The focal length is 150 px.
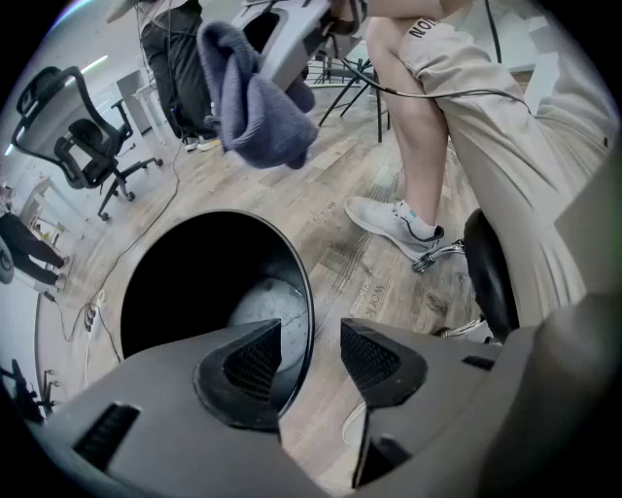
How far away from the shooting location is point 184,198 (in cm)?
53.7

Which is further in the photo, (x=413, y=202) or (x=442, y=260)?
(x=442, y=260)

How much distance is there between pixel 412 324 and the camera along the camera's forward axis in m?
0.309

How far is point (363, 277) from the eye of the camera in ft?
1.219

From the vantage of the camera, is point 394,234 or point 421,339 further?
point 394,234

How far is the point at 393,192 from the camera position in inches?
21.41

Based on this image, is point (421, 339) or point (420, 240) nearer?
point (421, 339)

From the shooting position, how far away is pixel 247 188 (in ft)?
1.790

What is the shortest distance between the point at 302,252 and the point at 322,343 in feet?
0.778

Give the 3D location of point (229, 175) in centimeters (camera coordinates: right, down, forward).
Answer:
(-39.0, -34.4, 60.0)

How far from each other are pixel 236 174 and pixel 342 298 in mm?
685

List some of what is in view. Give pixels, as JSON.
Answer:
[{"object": "bin", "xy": [195, 283]}]

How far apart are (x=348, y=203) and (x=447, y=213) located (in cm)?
47.6

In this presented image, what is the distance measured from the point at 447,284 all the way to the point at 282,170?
0.759 meters

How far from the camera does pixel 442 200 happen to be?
0.541m

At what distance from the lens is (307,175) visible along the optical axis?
58.2 cm

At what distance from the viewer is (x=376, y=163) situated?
649mm

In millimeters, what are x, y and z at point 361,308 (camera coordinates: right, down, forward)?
(118, 148, 334)
